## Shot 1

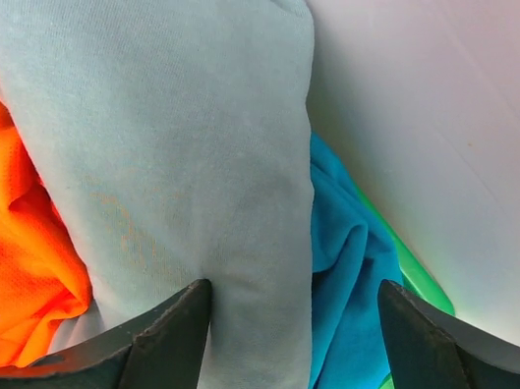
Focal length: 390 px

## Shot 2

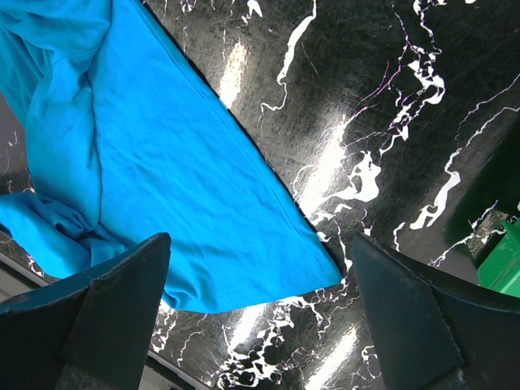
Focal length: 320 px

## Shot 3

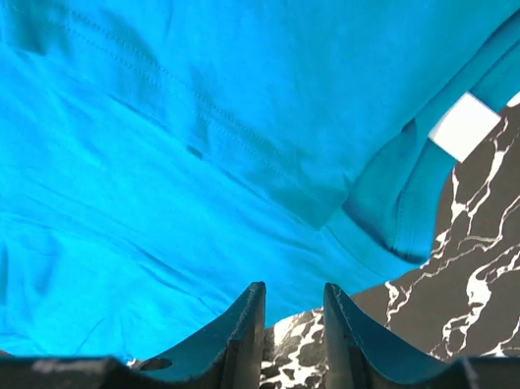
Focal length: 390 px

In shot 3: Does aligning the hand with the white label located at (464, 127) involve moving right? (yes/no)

Yes.

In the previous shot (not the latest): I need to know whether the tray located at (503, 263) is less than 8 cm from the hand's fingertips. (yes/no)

No.

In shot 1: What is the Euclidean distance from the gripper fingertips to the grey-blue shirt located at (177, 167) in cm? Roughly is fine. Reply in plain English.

The gap from the gripper tips to the grey-blue shirt located at (177, 167) is around 6 cm.

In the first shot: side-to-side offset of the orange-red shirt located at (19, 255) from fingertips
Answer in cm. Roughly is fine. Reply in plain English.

Measured sideways from the fingers, the position of the orange-red shirt located at (19, 255) is 12 cm to the left.

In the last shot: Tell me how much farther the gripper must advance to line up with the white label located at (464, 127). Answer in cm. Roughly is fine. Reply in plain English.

The approach-axis offset between the TCP and the white label located at (464, 127) is 8 cm.

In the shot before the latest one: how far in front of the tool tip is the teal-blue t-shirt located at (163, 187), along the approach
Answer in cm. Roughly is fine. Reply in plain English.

Projected onto the approach axis, the distance from the fingertips to the teal-blue t-shirt located at (163, 187) comes to 13 cm.

